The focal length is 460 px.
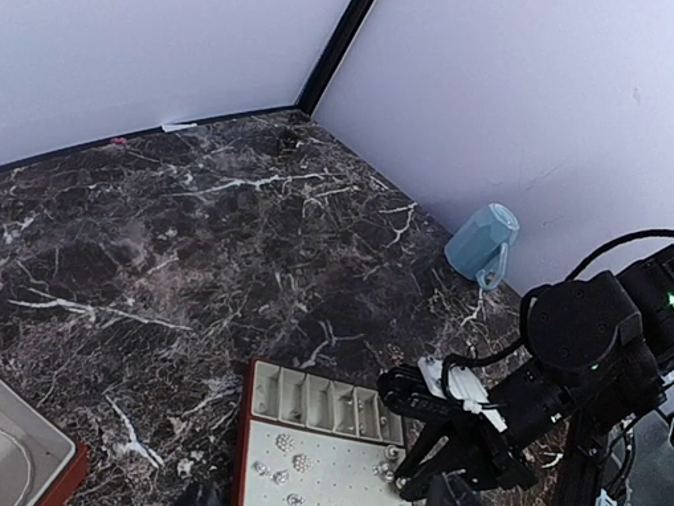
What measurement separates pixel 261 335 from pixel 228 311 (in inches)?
1.58

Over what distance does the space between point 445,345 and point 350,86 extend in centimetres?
56.7

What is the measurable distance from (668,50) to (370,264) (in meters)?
0.59

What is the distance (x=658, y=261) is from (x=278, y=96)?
0.72 m

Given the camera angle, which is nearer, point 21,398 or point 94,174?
point 21,398

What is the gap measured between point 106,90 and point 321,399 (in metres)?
0.45

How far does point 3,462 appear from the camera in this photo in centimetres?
22.9

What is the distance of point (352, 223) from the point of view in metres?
0.66

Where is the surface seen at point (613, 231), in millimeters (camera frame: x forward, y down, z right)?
(689, -39, 480)

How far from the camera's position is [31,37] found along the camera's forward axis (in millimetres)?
360

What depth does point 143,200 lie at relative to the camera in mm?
484

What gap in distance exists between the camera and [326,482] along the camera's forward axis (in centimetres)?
32.8

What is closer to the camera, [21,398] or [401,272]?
[21,398]

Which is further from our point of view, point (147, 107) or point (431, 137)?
point (431, 137)

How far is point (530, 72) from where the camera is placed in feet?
2.25

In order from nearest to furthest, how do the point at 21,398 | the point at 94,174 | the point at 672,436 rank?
the point at 21,398, the point at 94,174, the point at 672,436

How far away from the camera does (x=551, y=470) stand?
48.1cm

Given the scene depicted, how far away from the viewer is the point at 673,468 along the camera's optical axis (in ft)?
2.01

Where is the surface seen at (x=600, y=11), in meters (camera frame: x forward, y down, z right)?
(0.583, -0.392, 0.432)

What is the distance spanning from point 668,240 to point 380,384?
0.63 m

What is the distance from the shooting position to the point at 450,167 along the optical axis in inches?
32.43

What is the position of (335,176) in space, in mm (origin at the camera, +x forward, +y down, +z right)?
(729, -123, -2)

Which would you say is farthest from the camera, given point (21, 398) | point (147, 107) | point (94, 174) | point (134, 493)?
point (147, 107)
